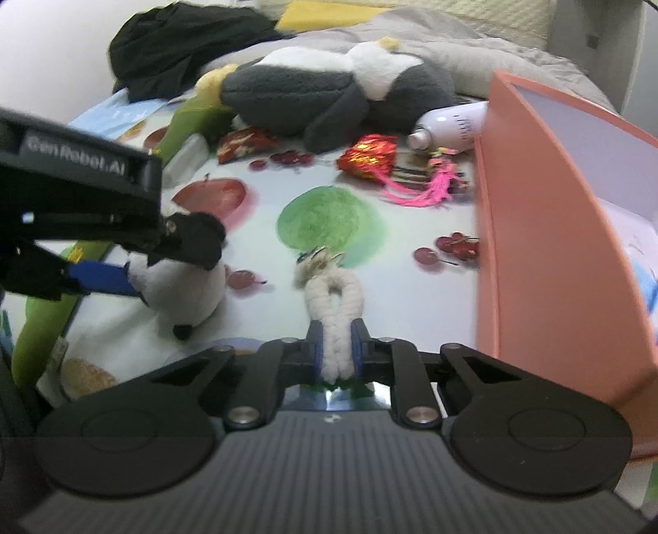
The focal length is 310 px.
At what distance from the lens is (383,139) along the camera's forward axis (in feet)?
1.14

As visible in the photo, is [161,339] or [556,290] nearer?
[556,290]

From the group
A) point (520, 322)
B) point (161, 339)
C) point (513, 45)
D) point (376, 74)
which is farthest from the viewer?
point (513, 45)

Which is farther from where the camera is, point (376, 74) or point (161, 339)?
point (376, 74)

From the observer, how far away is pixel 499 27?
1.22 meters

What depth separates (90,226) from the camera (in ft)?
0.25

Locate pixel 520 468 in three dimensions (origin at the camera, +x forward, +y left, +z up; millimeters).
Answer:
(35, -32, -37)

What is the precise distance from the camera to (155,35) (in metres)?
0.49

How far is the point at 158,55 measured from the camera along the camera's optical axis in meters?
0.52

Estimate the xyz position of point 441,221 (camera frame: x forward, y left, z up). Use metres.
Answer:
(0.254, -0.093, 0.029)

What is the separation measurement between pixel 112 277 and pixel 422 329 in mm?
193

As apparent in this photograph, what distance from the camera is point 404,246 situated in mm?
231

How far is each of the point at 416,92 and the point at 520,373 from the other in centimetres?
32.7

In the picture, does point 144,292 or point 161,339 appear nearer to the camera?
point 144,292

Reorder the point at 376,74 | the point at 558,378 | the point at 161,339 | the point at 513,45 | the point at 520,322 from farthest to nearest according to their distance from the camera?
the point at 513,45 > the point at 376,74 > the point at 161,339 > the point at 520,322 > the point at 558,378

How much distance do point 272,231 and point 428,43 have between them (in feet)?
1.90

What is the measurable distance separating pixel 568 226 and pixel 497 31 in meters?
1.94

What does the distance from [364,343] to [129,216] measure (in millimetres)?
94

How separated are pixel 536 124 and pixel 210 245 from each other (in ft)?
0.61

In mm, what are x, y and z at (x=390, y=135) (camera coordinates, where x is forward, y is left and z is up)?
(371, -73, 153)

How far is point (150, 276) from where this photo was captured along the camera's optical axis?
0.14 metres

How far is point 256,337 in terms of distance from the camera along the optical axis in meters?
0.17

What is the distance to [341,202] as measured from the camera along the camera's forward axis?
27.3 cm
